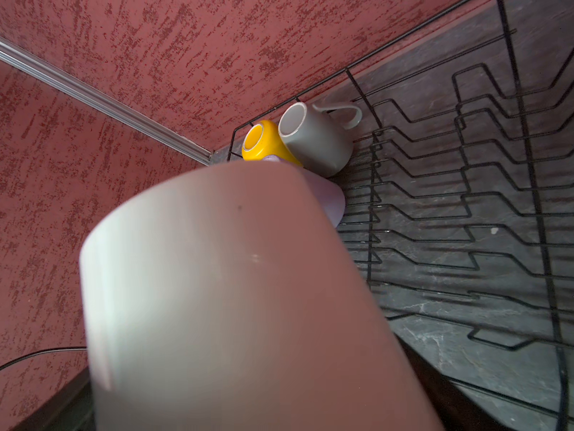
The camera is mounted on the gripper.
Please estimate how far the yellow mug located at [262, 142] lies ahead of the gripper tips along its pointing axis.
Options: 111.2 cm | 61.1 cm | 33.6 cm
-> 33.6 cm
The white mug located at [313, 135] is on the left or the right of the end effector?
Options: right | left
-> right
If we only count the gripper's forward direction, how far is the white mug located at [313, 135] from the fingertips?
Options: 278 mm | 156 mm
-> 278 mm
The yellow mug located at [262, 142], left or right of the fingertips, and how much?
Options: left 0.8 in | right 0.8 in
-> right 0.8 in
